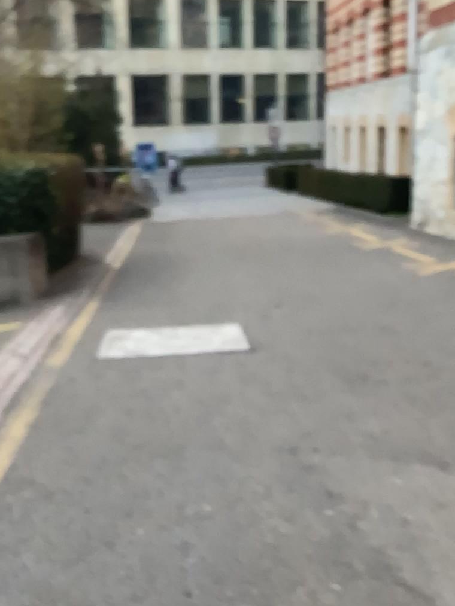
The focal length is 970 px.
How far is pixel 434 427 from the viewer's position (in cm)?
471

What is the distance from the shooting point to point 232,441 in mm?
4669

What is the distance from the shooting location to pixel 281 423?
4.92 metres

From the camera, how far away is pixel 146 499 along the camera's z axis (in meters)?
3.94

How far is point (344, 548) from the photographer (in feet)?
11.0

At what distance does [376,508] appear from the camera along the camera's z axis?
12.2ft
